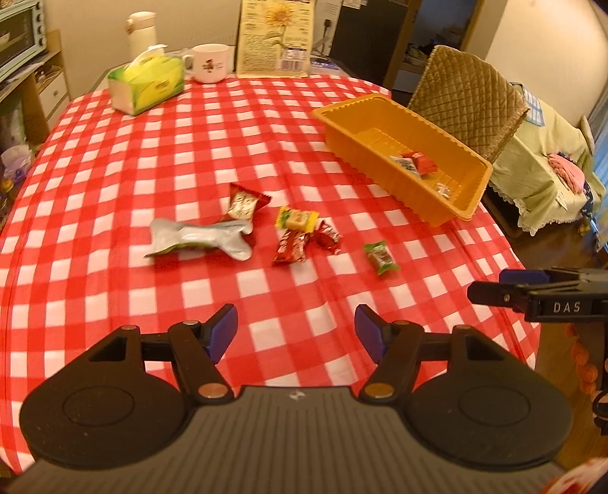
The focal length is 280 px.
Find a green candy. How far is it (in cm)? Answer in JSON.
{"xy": [380, 257], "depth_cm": 31.1}
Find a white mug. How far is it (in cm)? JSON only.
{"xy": [211, 63], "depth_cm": 51.1}
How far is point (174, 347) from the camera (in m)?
0.080
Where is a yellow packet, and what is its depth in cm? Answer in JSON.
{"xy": [298, 219], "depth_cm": 32.3}
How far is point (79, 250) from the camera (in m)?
0.259
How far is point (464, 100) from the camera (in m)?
0.768
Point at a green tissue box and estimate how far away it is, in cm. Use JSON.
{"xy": [146, 83], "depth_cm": 41.1}
